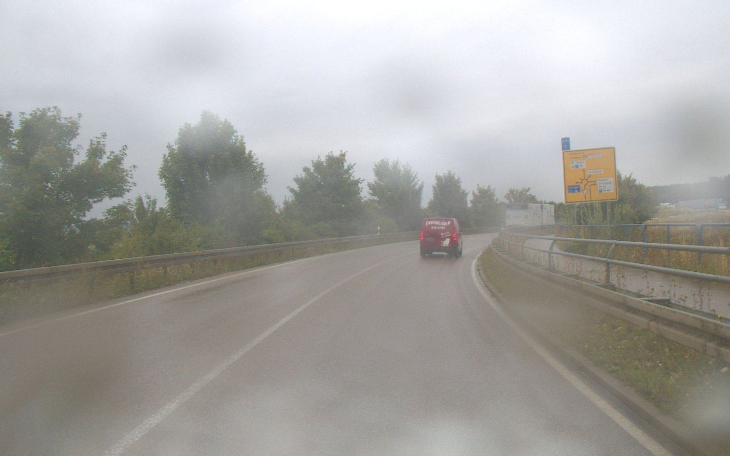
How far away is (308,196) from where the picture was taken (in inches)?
1992

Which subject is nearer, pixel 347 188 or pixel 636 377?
pixel 636 377

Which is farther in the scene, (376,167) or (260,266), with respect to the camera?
(376,167)

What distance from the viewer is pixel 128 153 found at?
1970cm

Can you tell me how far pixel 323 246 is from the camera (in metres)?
37.6

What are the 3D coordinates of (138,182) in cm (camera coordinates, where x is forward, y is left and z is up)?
(1896, 655, 125)

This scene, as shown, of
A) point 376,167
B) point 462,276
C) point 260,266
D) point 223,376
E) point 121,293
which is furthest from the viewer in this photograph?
point 376,167

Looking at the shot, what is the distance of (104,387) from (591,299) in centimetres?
629

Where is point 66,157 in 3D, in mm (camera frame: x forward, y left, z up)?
(17682, 8037, 1801)

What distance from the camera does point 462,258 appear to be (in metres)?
30.9

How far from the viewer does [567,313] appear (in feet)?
33.1

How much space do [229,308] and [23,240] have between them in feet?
27.6

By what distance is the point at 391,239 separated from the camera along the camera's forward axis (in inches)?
2035

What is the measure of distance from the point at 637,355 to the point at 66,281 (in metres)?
9.71

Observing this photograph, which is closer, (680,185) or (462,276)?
(462,276)

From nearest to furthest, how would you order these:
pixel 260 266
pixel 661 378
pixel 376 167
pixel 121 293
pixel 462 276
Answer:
pixel 661 378 → pixel 121 293 → pixel 462 276 → pixel 260 266 → pixel 376 167

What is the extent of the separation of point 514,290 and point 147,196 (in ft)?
66.9

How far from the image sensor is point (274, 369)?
7.05m

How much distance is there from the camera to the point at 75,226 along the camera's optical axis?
19.2 metres

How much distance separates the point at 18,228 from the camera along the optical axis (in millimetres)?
16793

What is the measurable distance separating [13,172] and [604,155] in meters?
40.7

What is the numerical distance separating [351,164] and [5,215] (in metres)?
36.1

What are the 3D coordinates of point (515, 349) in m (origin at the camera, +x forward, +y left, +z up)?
(8.25, -1.91, -1.47)
